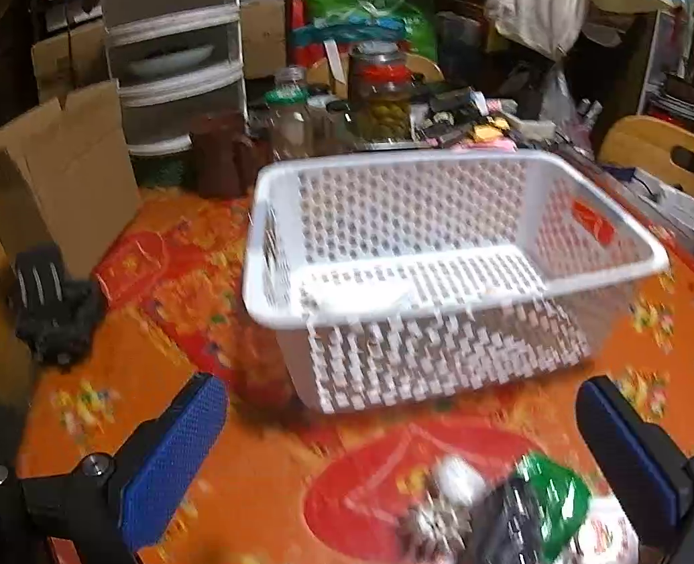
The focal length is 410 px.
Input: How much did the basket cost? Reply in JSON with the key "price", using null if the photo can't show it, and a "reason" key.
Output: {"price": null, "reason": "The photo can't tell what it cost."}
Input: Can you tell how far point (305, 495) is from the camera? Answer in a sentence.
Output: Point (305, 495) sits about 261 millimetres away.
Input: Can you tell me whether point (403, 8) or the cardboard box seen at (58, 182) is closer to the camera? Answer in a sentence.
Output: The cardboard box seen at (58, 182) is closer.
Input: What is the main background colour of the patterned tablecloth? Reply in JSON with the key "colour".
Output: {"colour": "orange"}
Input: depth from camera for the white ball seen at (456, 480)
Tell me briefly.
Output: 239 millimetres from the camera.
Input: how far between the cardboard box seen at (58, 182) and the white ball seen at (456, 480)
Tell me briefly.
Output: About 477 millimetres, straight-line.
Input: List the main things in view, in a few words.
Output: Basket, jars, cardboard boxes, plastic drawers, shiny wrappers, table
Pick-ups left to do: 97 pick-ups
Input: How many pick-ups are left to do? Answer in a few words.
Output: 97 pick-ups
